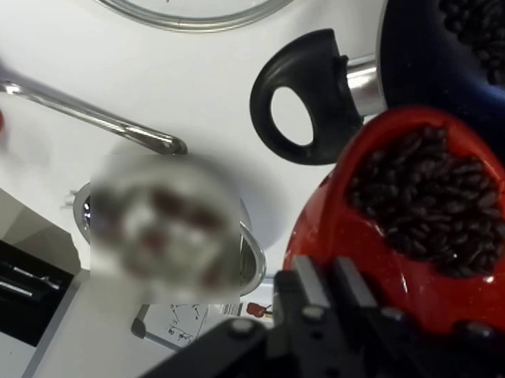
<question>Any idea how wide the pot handle is?
a: 258 millimetres b: 93 millimetres c: 56 millimetres d: 155 millimetres</question>
<answer>c</answer>
<question>Roughly how far is the red bowl at 501,299 from the lid at 204,9 in the actual scene?
a: 56 millimetres b: 96 millimetres c: 279 millimetres d: 164 millimetres</question>
<answer>c</answer>
<question>Guess how far the red bowl is from the lens.
a: 214 millimetres b: 117 millimetres c: 64 millimetres</question>
<answer>a</answer>
